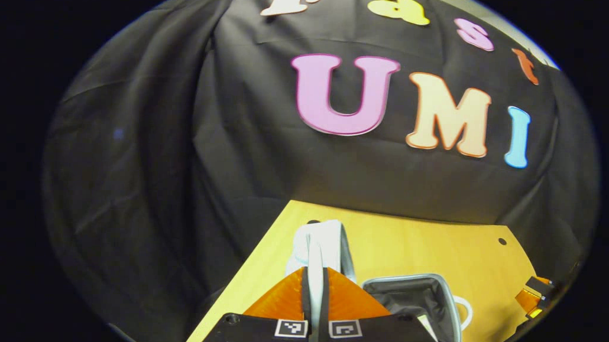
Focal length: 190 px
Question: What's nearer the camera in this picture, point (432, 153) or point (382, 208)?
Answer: point (432, 153)

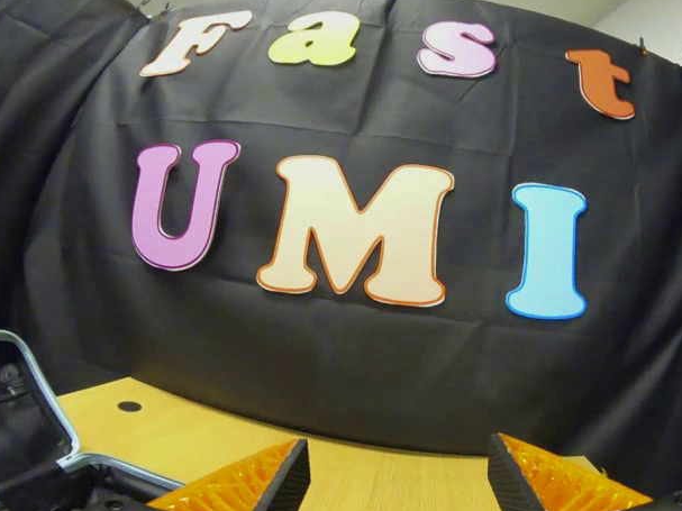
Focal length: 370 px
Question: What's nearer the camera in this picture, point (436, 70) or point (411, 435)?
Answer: point (411, 435)

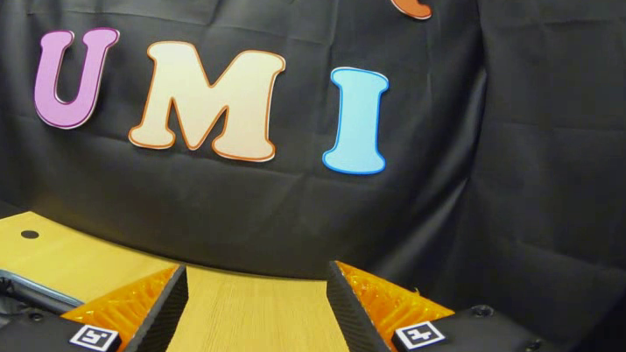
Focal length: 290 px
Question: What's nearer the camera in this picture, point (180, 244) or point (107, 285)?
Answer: point (107, 285)

